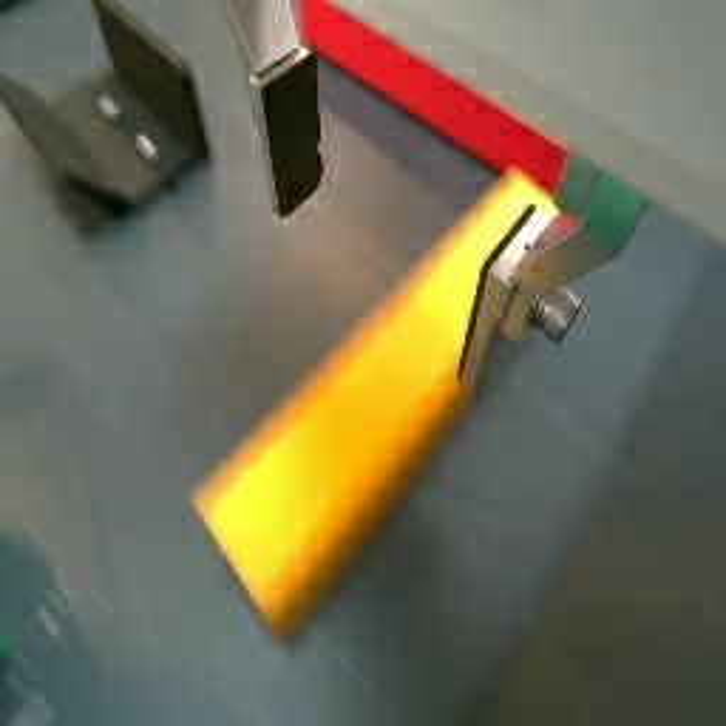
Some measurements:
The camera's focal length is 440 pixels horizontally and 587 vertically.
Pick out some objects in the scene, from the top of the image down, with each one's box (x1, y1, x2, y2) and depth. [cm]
- black metal bracket: [0, 0, 207, 207]; 30.0 cm
- red bar: [301, 0, 564, 190]; 28.1 cm
- yellow block: [193, 173, 553, 635]; 16.2 cm

